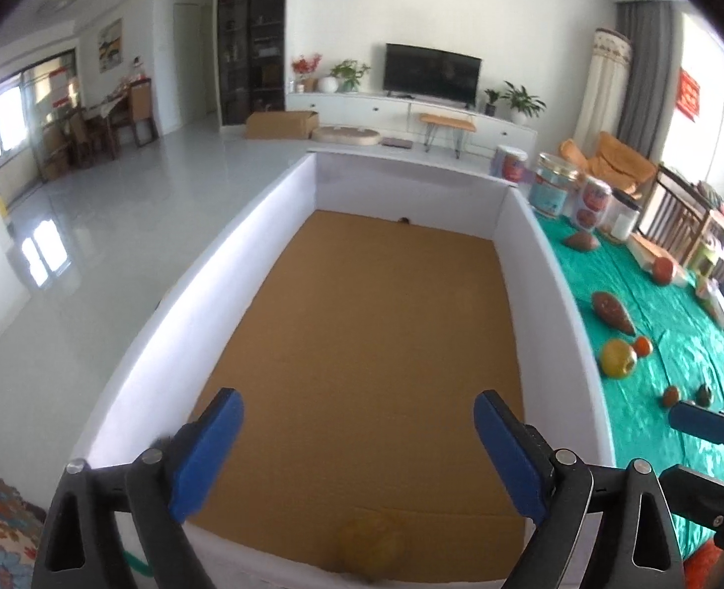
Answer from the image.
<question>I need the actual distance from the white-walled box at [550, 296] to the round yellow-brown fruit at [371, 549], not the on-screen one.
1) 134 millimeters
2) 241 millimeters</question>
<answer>2</answer>
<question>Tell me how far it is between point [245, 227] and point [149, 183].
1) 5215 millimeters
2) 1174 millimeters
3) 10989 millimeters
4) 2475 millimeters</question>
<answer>4</answer>
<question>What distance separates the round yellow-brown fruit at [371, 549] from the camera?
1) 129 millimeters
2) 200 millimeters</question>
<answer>1</answer>
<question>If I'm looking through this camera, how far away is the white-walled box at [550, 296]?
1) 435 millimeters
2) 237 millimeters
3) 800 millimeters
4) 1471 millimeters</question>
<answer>2</answer>
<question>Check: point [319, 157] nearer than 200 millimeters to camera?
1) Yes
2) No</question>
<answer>2</answer>
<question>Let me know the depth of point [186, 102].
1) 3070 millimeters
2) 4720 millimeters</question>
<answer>1</answer>
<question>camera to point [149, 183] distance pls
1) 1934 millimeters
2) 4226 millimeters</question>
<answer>1</answer>
